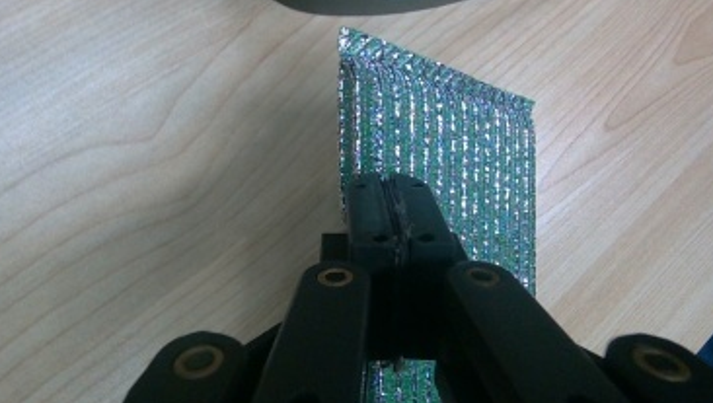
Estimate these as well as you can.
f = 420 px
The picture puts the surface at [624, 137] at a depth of 212mm.
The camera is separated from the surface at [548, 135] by 200mm.
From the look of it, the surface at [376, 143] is 134mm from the camera.
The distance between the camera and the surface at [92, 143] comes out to 148mm.
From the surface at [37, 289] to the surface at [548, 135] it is 217mm.
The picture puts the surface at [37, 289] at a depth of 143mm.
